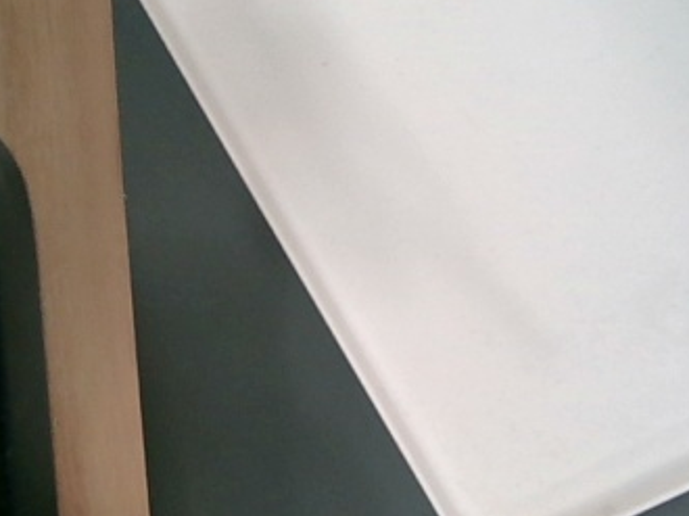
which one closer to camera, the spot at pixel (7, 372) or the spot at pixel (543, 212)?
The spot at pixel (7, 372), by the look of it.

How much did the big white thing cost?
Can't tell from the photo.

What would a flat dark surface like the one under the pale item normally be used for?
It's normally used for resting or working on things.

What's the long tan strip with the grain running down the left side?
It looks like a strip of wood or wood-effect material.

